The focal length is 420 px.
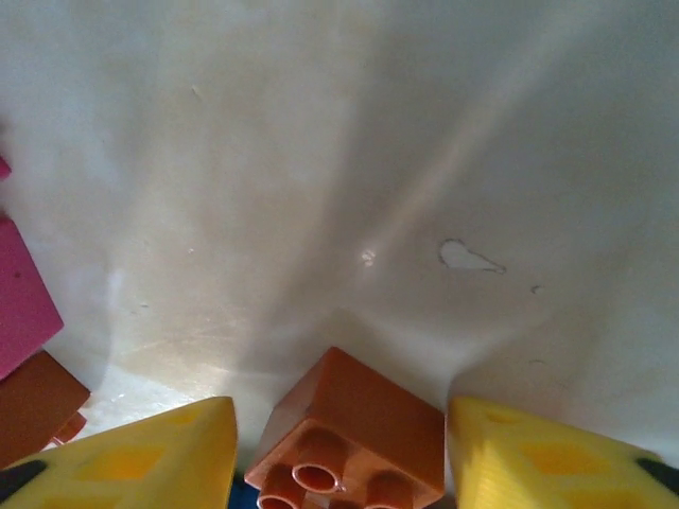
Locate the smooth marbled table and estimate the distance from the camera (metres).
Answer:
(371, 159), 0.069 metres

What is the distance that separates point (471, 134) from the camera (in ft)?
0.208

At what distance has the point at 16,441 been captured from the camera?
10.3cm

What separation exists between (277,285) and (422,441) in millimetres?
44

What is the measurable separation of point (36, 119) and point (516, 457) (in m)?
0.104

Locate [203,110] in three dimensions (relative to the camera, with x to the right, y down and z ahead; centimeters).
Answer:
(-2.3, -2.5, 7.1)

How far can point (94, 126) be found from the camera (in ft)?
0.251

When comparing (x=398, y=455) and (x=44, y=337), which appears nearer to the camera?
(x=398, y=455)

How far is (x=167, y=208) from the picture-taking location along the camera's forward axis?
83 mm

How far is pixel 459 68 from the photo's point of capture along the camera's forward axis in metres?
0.059

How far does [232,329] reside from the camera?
96mm

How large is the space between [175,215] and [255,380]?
45 mm

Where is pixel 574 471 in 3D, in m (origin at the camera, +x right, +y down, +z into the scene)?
(0.039, 0.035, 0.069)

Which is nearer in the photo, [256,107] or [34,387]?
[256,107]

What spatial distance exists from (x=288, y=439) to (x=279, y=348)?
0.020 meters

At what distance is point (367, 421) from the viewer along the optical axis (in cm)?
8.3

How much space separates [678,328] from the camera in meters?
0.072

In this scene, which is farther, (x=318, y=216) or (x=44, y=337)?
(x=44, y=337)
